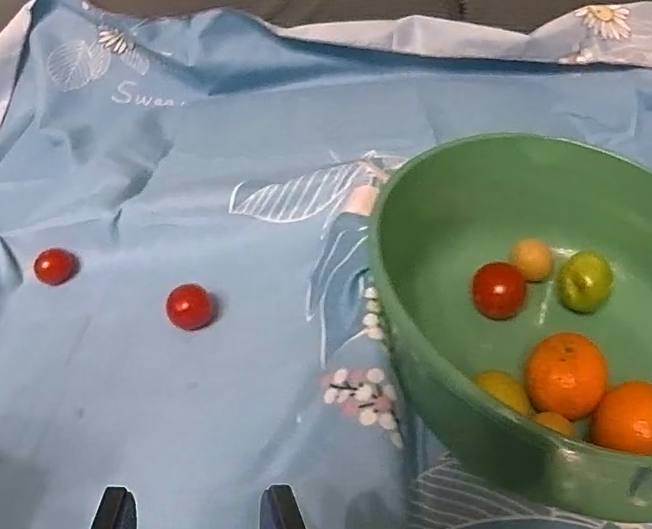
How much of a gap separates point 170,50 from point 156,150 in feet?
0.492

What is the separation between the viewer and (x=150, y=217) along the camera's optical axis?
1.140 feet

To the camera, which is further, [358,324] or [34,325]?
[34,325]

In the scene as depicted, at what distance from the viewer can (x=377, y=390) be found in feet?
0.694

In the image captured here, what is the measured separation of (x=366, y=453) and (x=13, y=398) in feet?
0.705

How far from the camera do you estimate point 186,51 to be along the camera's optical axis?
0.525 meters

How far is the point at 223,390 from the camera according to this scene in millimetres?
258

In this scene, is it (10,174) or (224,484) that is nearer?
(224,484)

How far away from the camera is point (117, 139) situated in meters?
0.452

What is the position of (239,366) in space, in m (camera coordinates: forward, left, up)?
(0.270, 0.046, -0.054)

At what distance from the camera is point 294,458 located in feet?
0.704

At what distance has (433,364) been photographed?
0.169 meters

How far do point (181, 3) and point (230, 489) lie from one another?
52.9 cm

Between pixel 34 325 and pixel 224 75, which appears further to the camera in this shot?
pixel 224 75

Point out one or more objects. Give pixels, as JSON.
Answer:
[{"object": "round green plastic bowl", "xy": [575, 329]}]

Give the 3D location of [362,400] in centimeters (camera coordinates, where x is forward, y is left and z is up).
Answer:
(20.9, -1.6, -5.5)

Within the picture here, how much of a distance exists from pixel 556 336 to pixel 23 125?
1.942 ft

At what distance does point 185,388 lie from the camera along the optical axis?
0.261m
